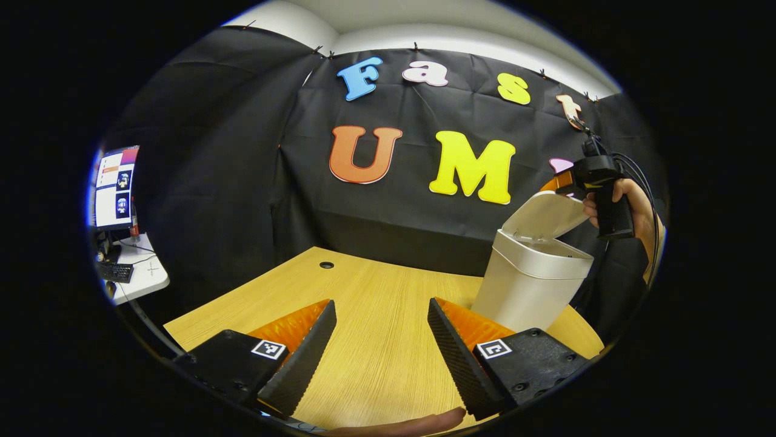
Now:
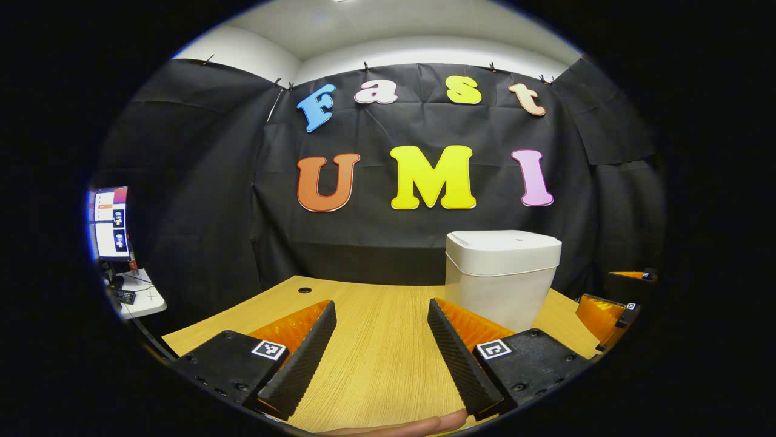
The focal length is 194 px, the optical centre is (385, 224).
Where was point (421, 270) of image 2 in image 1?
[448, 257]
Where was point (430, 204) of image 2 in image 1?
[468, 193]
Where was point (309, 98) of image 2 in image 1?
[352, 68]
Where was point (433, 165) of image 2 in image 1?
[476, 155]
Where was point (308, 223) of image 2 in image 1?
[337, 193]
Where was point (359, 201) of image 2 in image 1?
[396, 178]
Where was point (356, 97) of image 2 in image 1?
[404, 74]
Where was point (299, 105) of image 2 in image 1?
[340, 74]
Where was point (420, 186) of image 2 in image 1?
[461, 173]
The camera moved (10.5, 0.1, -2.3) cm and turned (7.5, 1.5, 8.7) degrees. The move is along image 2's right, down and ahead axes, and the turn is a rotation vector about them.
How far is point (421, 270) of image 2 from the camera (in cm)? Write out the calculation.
In image 1: (448, 257)
Lens distortion: too large to triangulate
Depth by eye ≈ 72.6 cm
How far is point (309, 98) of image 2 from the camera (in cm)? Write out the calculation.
In image 1: (352, 68)
Lens distortion: too large to triangulate
Depth by eye ≈ 77.1 cm
